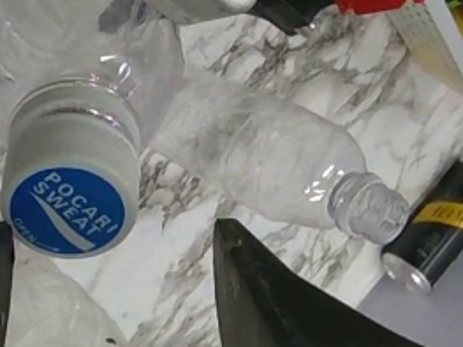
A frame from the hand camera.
Along the image's horizontal, which way should someone push the bottle located at x=277, y=157 to move it toward the cap located at x=73, y=168, left or right?
A. left
B. right

A. left

With only leftward moves allowed in the camera's view, which of the cap located at x=73, y=168 or the bottle located at x=277, y=157 should be moved to close the gap between them?
A. the cap
B. the bottle

B. the bottle

